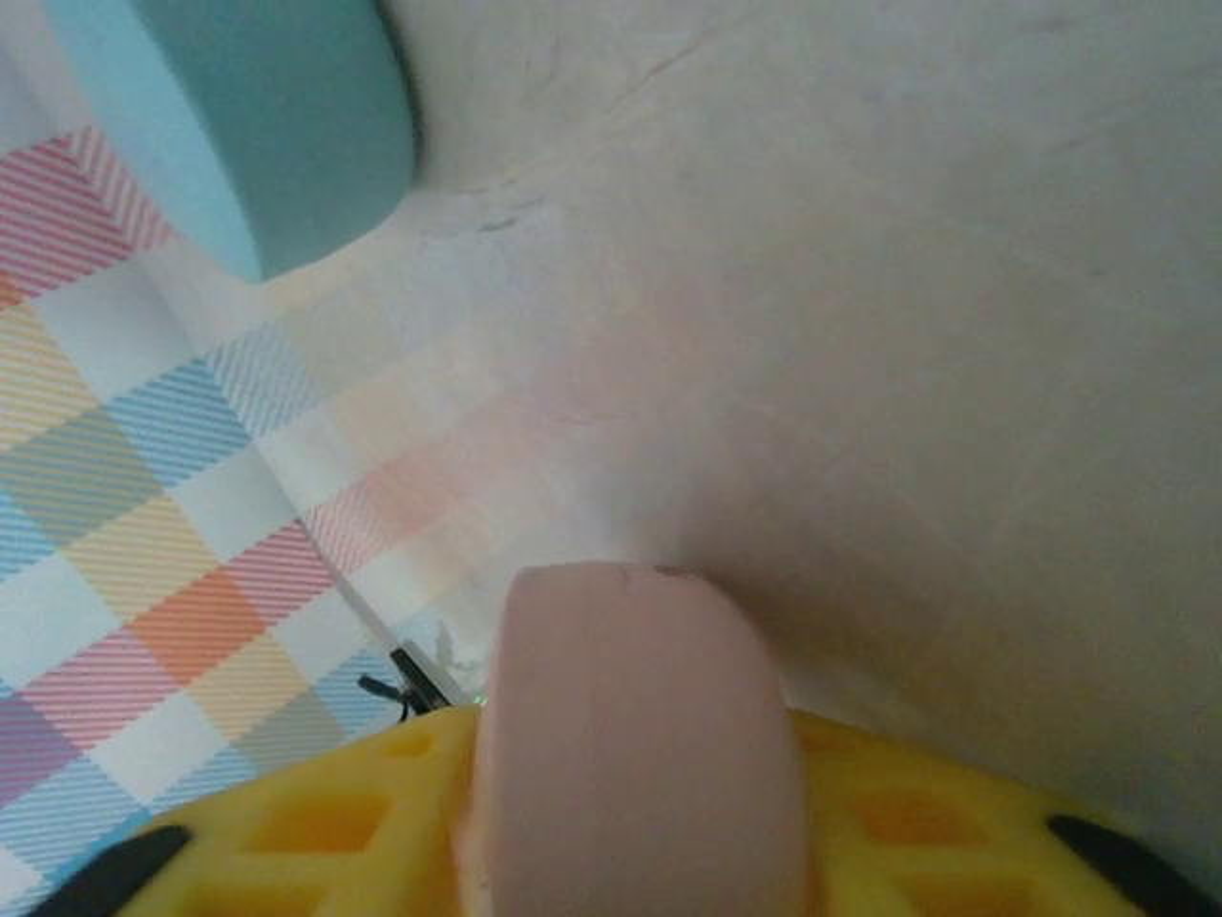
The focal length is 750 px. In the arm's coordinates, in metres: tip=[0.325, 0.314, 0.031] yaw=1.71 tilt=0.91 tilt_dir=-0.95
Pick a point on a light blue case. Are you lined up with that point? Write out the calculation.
Light blue case: at (256, 115)
Going straight down, the gripper lands at: (724, 647)
Offset right in the image ≈ -0.050 m
Offset up in the image ≈ 0.063 m
Image right, in the arm's axes = (cos(yaw), sin(yaw)) = (cos(1.71), sin(1.71)) = (-0.139, 0.990)
Image up, in the arm's axes = (-sin(yaw), cos(yaw)) = (-0.990, -0.139)
Move = offset right · image right + offset up · image up = -0.050 · (-0.139, 0.990) + 0.063 · (-0.990, -0.139) = (-0.055, -0.058) m
Goal = tip + move = (0.325, 0.314) + (-0.055, -0.058) = (0.270, 0.256) m
Distance to move = √((-0.055)² + (-0.058)²) = 0.080 m
Lined up (within 0.02 m)? 0.080 ≥ 0.02, so no
